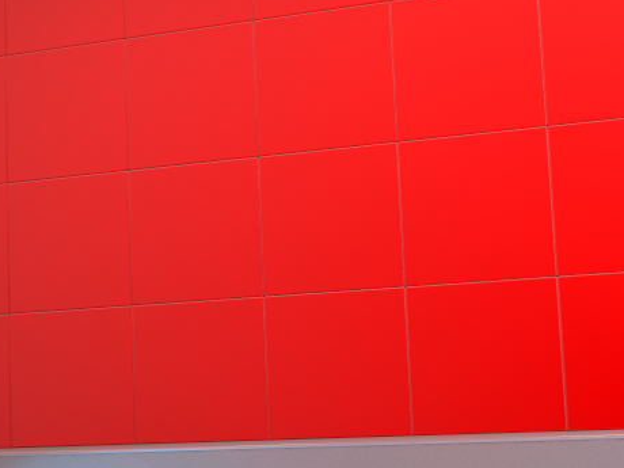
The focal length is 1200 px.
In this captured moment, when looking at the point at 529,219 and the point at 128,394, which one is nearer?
the point at 529,219

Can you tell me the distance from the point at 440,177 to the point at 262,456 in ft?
4.16

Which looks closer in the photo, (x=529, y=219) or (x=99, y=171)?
(x=529, y=219)

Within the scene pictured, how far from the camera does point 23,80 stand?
180 inches

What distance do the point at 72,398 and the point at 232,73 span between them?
4.32ft

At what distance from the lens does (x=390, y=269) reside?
411 cm

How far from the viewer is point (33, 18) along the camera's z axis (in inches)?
181

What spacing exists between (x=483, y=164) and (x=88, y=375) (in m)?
1.60

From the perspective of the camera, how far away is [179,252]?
4.31 m

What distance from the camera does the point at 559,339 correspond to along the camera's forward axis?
12.9 ft

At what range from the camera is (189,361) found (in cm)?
425

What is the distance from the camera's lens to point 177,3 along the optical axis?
4.45 meters

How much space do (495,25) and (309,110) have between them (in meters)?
0.69

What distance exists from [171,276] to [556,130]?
143 cm

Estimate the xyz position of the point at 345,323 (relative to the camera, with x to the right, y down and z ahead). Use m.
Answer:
(0.11, 0.31, 4.12)

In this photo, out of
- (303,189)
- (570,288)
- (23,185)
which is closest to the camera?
(570,288)

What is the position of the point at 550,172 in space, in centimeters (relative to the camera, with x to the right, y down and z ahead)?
(78, -20, 402)

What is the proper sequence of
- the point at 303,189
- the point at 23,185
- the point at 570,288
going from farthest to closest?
1. the point at 23,185
2. the point at 303,189
3. the point at 570,288

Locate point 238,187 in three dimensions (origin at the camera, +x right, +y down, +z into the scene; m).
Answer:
(-0.26, -0.16, 4.29)

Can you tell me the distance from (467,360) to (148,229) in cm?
124

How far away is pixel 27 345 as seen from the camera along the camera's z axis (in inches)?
174

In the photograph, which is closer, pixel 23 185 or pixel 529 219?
pixel 529 219

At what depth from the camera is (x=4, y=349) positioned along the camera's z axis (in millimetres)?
4442
